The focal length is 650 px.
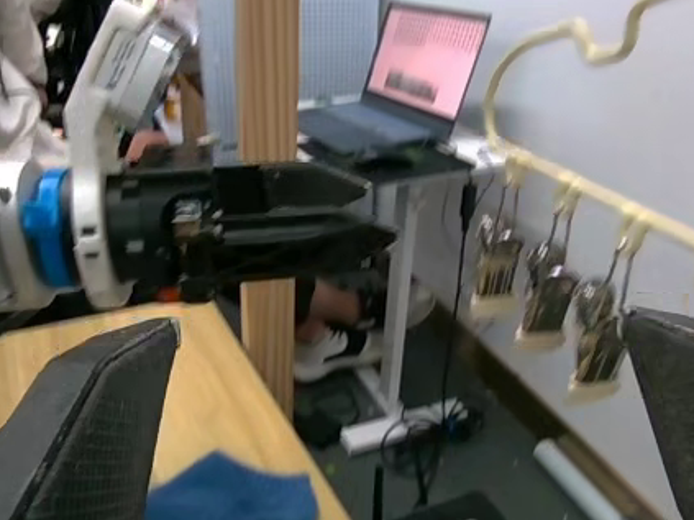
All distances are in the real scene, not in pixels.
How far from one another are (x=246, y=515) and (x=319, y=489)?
0.053 metres

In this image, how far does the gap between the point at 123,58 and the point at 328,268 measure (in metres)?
0.110

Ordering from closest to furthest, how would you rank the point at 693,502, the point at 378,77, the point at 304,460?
the point at 693,502, the point at 304,460, the point at 378,77

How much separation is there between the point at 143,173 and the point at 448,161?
978 millimetres

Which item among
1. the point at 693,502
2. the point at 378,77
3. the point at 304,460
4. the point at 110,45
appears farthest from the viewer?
the point at 378,77

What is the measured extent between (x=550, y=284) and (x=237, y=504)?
0.264 meters

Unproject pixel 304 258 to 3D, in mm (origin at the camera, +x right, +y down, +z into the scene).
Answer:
(-17, -1, 258)

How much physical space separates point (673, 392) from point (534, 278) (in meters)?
0.201

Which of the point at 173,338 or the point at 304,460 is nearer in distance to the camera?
the point at 173,338

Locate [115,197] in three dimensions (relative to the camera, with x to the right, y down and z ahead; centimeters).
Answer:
(-8.8, -2.4, 24.4)

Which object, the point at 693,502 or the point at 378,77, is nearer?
the point at 693,502

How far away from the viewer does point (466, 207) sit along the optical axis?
1160mm

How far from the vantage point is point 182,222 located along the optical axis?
9.70 inches

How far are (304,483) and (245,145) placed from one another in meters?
0.262

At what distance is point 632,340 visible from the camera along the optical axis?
0.348 feet

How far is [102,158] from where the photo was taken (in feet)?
0.794

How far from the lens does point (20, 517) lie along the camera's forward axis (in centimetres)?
5.9

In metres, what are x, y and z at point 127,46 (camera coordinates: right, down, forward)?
(-0.079, -0.076, 0.229)

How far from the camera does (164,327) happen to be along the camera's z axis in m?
0.101

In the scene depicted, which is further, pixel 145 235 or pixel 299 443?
pixel 299 443

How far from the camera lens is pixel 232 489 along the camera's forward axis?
43.7 centimetres

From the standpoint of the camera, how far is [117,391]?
0.259 ft

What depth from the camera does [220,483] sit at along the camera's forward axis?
0.443 metres
